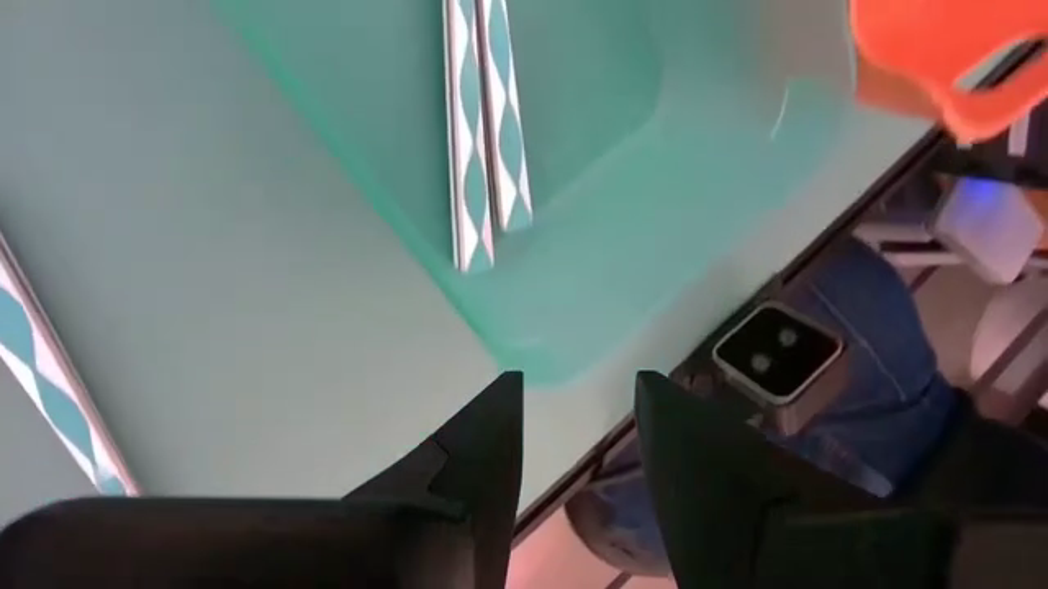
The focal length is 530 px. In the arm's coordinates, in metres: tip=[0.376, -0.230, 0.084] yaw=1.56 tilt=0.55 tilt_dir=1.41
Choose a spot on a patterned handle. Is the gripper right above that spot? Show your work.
Patterned handle: pixel (470, 206)
Going straight down, the gripper lands at: (411, 255)
Offset right in the picture ≈ 0.018 m
Offset up in the picture ≈ 0.018 m
Picture right, in the arm's axes = (cos(yaw), sin(yaw)) = (cos(1.56), sin(1.56)) = (0.011, 1.000)
Picture up, in the arm's axes = (-sin(yaw), cos(yaw)) = (-1.000, 0.011)
Move = offset right × picture right + offset up × picture up = 0.018 × (0.011, 1.000) + 0.018 × (-1.000, 0.011) = (-0.018, 0.018) m
Goal = tip + move = (0.376, -0.230) + (-0.018, 0.018) = (0.358, -0.212) m
Distance to move = √((-0.018)² + 0.018²) = 0.025 m
Lined up (within 0.02 m)? 0.025 ≥ 0.02, so no
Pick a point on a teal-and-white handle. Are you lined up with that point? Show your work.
Teal-and-white handle: pixel (35, 359)
Going straight down, the gripper lands at: (411, 255)
Offset right in the picture ≈ -0.105 m
Offset up in the picture ≈ -0.006 m
Picture right, in the arm's axes = (cos(yaw), sin(yaw)) = (cos(1.56), sin(1.56)) = (0.011, 1.000)
Picture up, in the arm's axes = (-sin(yaw), cos(yaw)) = (-1.000, 0.011)
Move = offset right × picture right + offset up × picture up = -0.105 × (0.011, 1.000) + (-0.006) × (-1.000, 0.011) = (0.005, -0.105) m
Goal = tip + move = (0.376, -0.230) + (0.005, -0.105) = (0.381, -0.335) m
Distance to move = √(0.005² + (-0.105)²) = 0.105 m
Lined up (within 0.02 m)? 0.105 ≥ 0.02, so no
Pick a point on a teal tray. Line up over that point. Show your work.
Teal tray: pixel (672, 146)
Going straight down, the gripper lands at: (411, 255)
Offset right in the picture ≈ 0.112 m
Offset up in the picture ≈ 0.030 m
Picture right, in the arm's axes = (cos(yaw), sin(yaw)) = (cos(1.56), sin(1.56)) = (0.011, 1.000)
Picture up, in the arm's axes = (-sin(yaw), cos(yaw)) = (-1.000, 0.011)
Move = offset right × picture right + offset up × picture up = 0.112 × (0.011, 1.000) + 0.030 × (-1.000, 0.011) = (-0.029, 0.112) m
Goal = tip + move = (0.376, -0.230) + (-0.029, 0.112) = (0.347, -0.118) m
Distance to move = √((-0.029)² + 0.112²) = 0.116 m
Lined up already (within 0.02 m)? 0.116 ≥ 0.02, so no
